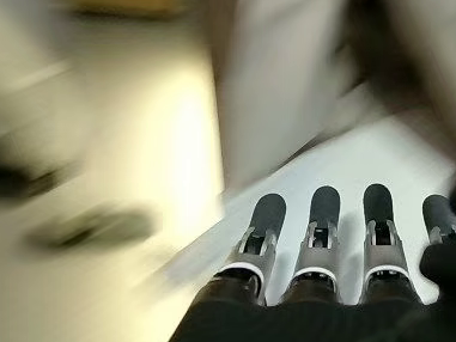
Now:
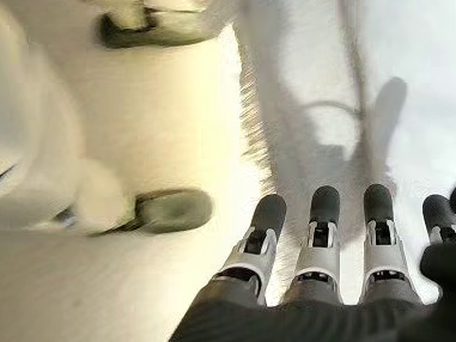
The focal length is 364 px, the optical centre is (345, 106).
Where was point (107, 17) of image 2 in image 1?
[42, 228]
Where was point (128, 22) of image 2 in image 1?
[65, 232]
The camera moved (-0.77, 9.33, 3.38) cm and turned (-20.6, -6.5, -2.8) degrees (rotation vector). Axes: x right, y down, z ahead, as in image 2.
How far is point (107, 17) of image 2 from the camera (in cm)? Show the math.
Same point in image 1: (42, 228)
Lens distortion: small
With the camera's turn undone = (42, 228) rotated by (20.6, 6.5, 2.8) degrees = (115, 77)
Shift in y = 77 - 17 = 60 px
Pixels from centre = 77 - 106 = -29 px
Depth = (focal length * move down - pixels from centre * move ahead) / shift = (364 * 9.33 - (-29) * 3.38) / 60 = (3396.12 - (-98.02)) / 60 = 3494.14 / 60 = 58.2 cm
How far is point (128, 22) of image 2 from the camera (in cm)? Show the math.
Same point in image 1: (65, 232)
Lens distortion: small
With the camera's turn undone = (65, 232) rotated by (20.6, 6.5, 2.8) degrees = (135, 81)
Shift in y = 81 - 22 = 59 px
Pixels from centre = 81 - 106 = -25 px
Depth = (focal length * move down - pixels from centre * move ahead) / shift = (364 * 9.33 - (-25) * 3.38) / 59 = (3396.12 - (-84.5)) / 59 = 3480.62 / 59 = 59.0 cm
